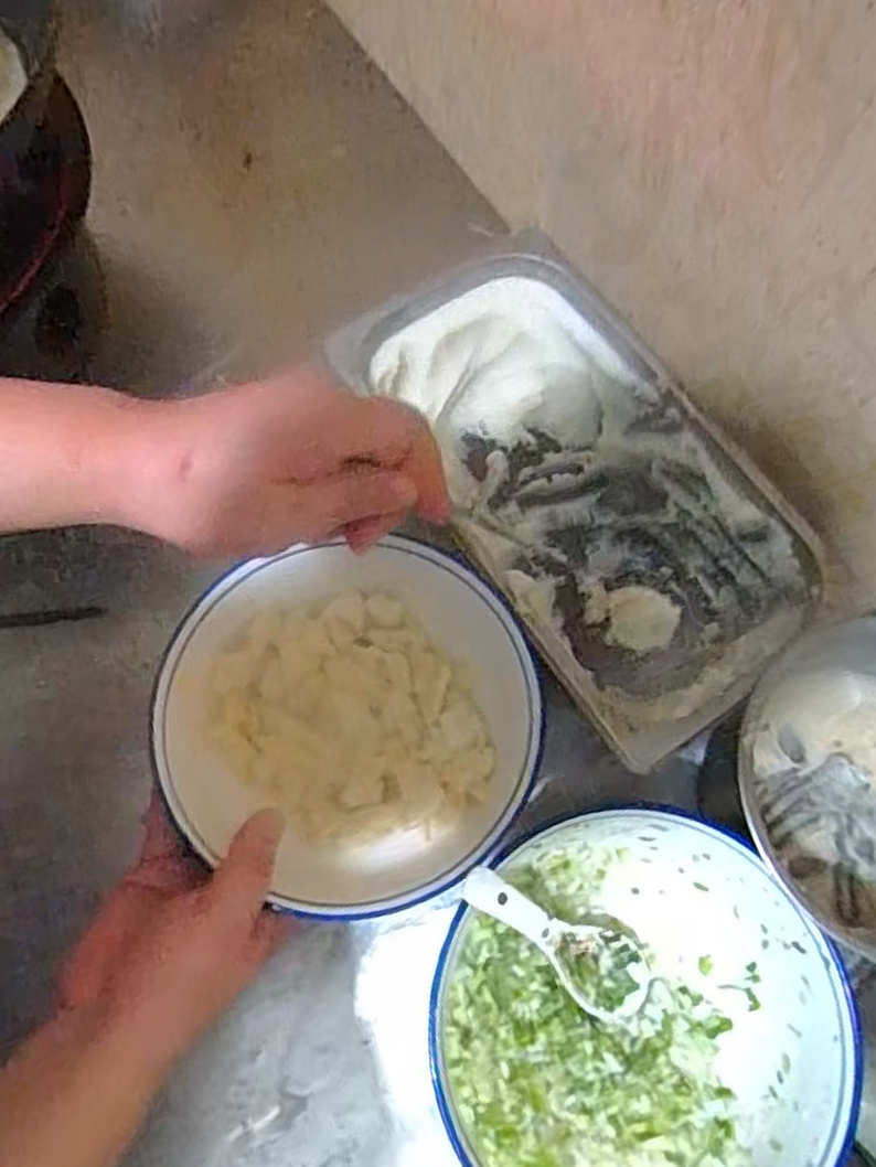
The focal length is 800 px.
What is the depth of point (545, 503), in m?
0.469
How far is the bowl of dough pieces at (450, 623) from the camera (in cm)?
44.6
